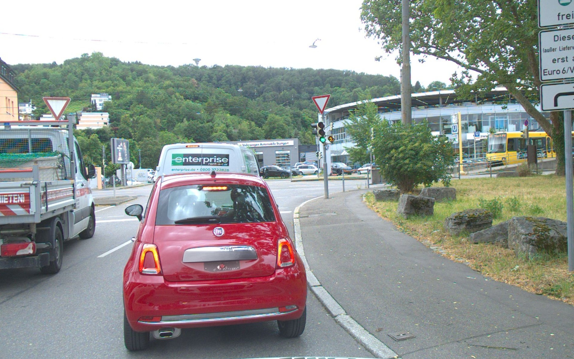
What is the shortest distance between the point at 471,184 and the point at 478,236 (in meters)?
13.7

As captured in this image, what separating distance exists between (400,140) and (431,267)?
473 inches

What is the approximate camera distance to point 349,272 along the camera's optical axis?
680 centimetres

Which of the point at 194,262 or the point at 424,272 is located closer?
the point at 194,262

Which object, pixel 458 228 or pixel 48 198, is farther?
pixel 458 228

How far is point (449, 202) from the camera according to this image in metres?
13.0

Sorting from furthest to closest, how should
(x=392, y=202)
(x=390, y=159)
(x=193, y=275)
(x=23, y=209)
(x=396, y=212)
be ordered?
(x=390, y=159) → (x=392, y=202) → (x=396, y=212) → (x=23, y=209) → (x=193, y=275)

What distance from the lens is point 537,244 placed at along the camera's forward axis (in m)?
6.40

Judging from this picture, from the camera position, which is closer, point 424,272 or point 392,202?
point 424,272

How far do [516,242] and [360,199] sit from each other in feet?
33.1

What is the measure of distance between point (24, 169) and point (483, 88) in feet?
66.2

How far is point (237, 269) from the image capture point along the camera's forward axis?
401 cm

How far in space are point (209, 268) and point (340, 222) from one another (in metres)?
8.21

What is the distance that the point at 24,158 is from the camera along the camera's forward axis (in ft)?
26.4

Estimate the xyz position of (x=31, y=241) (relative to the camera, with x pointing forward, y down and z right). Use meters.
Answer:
(6.58, 0.80, -3.44)

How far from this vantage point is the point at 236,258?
406 cm

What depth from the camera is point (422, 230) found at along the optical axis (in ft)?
32.0

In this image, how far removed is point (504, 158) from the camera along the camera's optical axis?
44.1 m

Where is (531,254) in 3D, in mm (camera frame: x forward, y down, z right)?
(6592, 967, 3325)

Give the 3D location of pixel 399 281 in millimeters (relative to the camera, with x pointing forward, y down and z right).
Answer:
(6166, 1239, 1426)

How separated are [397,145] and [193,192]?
48.7 feet

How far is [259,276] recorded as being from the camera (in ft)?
13.2

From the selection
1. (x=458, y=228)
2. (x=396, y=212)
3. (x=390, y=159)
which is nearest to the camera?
(x=458, y=228)
